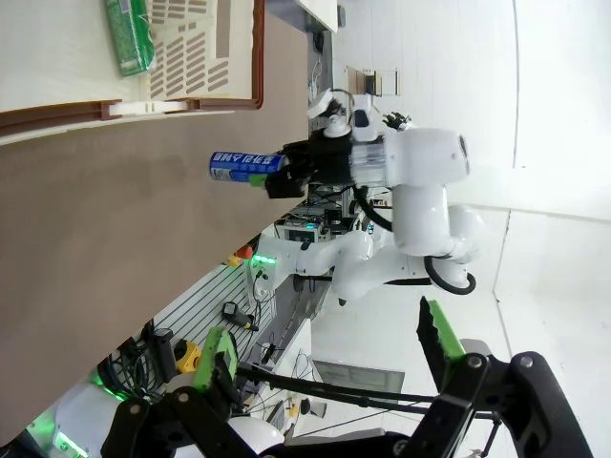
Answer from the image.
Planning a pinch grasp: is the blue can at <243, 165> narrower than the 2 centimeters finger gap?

no

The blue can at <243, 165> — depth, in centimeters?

56.0 centimeters from the camera.

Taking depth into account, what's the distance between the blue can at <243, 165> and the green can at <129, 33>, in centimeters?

It's about 28.2 centimeters.

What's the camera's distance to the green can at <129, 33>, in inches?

Depth: 13.9 inches.

